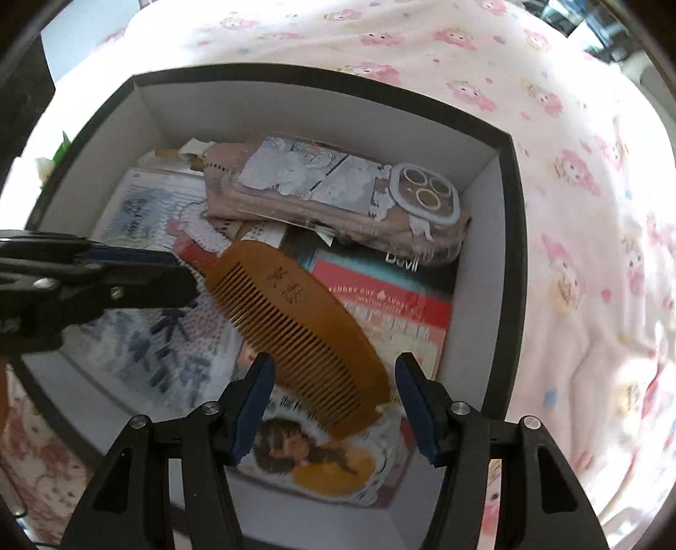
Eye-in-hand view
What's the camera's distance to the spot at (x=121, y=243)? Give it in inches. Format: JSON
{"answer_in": 5.7}
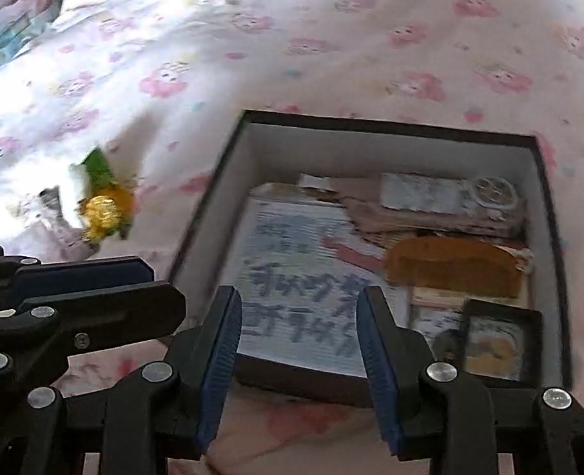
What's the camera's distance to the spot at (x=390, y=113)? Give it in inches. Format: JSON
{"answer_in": 19.2}
